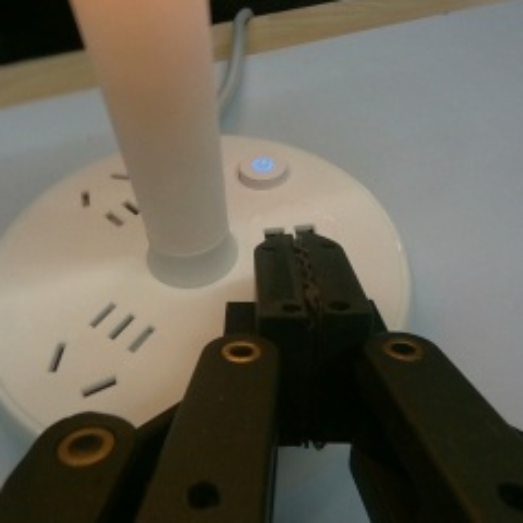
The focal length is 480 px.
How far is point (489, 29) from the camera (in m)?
0.281
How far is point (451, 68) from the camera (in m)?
0.252
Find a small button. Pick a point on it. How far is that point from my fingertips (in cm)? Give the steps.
Where the fingertips would meet: at (290, 292), depth ≈ 11.4 cm
Small button: at (263, 167), depth ≈ 15.1 cm
Ahead = object depth - fingertip depth = 15.1 - 11.4 = 3.7 cm
Right of the fingertips ≈ -0.5 cm
Down from the fingertips ≈ -3.7 cm
Distance = √(ahead² + right² + down²) = √(3.7² + (-0.5)² + (-3.7)²) = 5.3 cm
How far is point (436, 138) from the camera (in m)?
0.211
